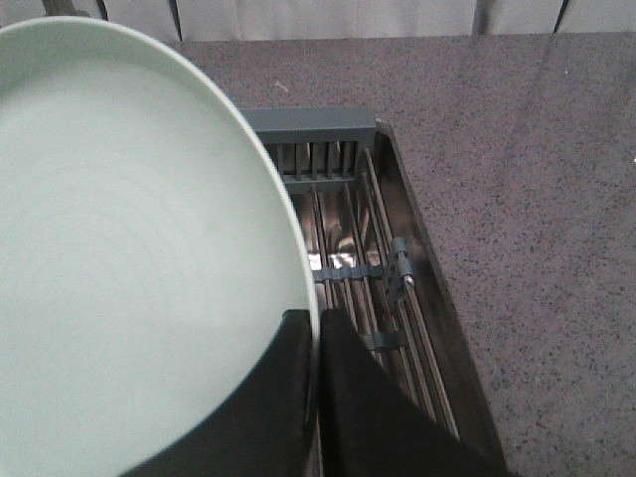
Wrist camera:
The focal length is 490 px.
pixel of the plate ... (120, 249)
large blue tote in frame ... False.
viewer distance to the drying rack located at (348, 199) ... 19 inches.
